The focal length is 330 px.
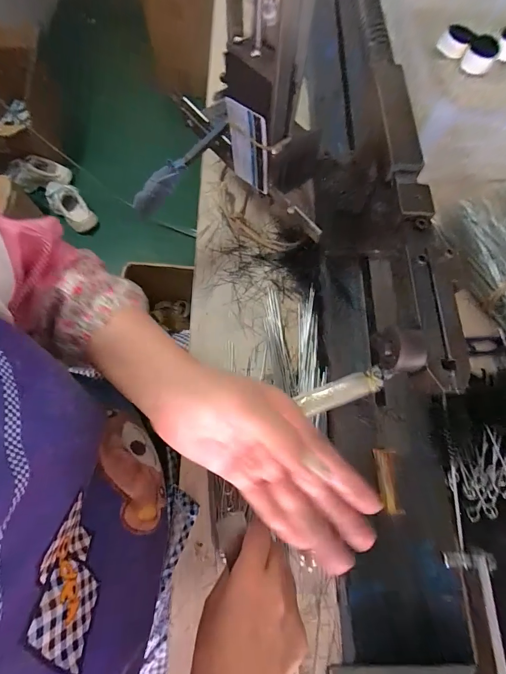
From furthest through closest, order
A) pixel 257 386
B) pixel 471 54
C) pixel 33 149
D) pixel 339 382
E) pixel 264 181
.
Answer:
pixel 33 149
pixel 471 54
pixel 264 181
pixel 339 382
pixel 257 386

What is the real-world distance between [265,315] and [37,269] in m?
0.23

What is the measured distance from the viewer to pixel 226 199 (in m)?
0.47

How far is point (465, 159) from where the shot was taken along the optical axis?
419 millimetres

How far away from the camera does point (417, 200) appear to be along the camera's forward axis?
0.967ft

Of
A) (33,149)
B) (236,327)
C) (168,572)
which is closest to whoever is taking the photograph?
(168,572)

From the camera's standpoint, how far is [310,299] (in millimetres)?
413

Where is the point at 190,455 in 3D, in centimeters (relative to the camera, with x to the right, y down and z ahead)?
(-4.3, 8.3, 23.6)

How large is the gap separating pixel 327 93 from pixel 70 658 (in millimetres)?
633

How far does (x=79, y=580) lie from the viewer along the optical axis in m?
0.20

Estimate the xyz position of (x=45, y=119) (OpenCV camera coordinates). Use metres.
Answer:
(-0.721, -0.758, 1.156)

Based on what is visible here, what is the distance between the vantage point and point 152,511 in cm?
26.2

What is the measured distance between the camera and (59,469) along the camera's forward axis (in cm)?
18.8

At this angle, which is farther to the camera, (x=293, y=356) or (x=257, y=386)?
(x=293, y=356)

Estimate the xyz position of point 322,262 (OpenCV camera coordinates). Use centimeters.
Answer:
(8.6, -9.2, 41.0)

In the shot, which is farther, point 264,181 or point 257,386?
point 264,181

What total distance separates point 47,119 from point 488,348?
1.47m

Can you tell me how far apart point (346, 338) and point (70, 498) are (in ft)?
0.96

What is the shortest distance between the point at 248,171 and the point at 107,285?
0.689 ft

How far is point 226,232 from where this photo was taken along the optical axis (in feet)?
1.47

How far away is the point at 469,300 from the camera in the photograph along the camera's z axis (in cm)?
40.1

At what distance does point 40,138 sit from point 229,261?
3.958ft

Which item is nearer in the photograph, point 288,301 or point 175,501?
point 175,501
